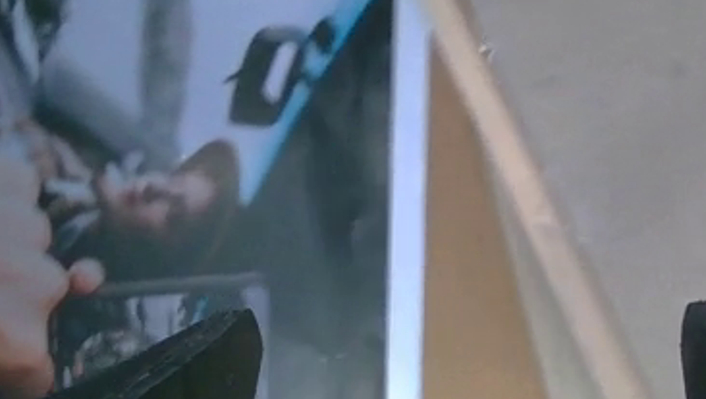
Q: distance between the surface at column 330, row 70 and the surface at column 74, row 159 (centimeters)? about 13.4 centimeters
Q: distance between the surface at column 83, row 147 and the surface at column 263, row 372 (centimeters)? about 14.4 centimeters
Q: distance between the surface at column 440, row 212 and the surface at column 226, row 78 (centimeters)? about 12.8 centimeters
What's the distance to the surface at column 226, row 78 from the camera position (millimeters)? about 437 millimeters
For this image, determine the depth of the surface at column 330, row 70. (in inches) about 16.9 inches
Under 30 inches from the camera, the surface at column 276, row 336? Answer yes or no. yes
